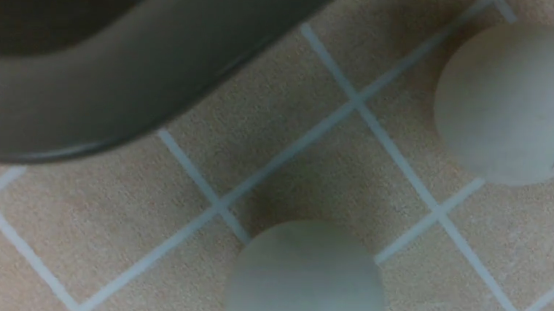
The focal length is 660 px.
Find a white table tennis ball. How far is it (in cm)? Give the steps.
Position in the image: (520, 100)
Endpoints: (519, 23), (519, 185)
Span in the image = 185 - 23 = 162 px
Actual span: about 3.8 cm
Distance from the camera = focal length * actual span / span in the image = 660 * 3.8 / 162 = 15.5 cm
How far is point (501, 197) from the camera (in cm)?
18.5
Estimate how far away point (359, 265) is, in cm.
14.9
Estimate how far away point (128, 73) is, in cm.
8.3
